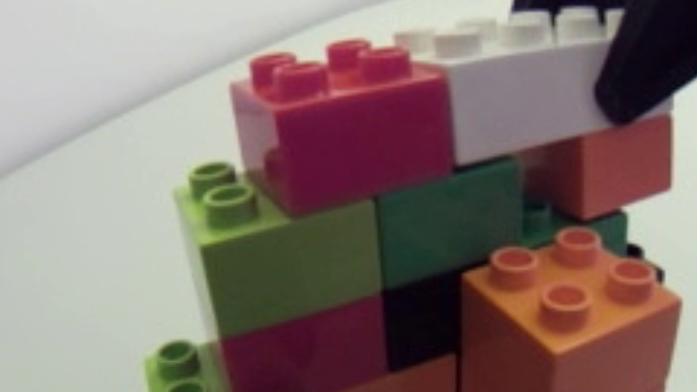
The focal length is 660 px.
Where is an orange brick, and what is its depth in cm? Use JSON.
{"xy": [596, 172], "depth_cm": 12.6}
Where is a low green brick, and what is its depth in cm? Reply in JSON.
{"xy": [286, 265], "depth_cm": 10.9}
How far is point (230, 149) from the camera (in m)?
0.551
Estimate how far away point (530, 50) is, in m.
0.111
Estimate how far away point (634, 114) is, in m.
0.117
